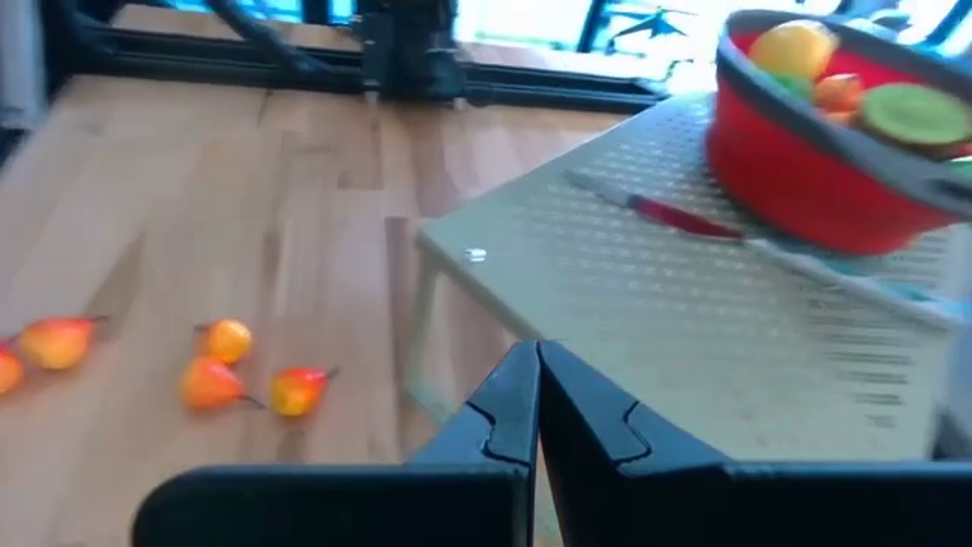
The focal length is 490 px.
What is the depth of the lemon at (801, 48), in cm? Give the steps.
Real size ~ 4.8 cm
Opposite edges: (755, 42), (831, 53)
Size in the image = sqrt((831 - 755)**2 + (53 - 42)**2) = 77 px
Depth = focal length * real size / size in the image = 490 * 4.8 / 77 = 30.5 cm
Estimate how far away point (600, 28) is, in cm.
277.0
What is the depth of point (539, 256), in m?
0.244
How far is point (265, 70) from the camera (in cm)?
56.5
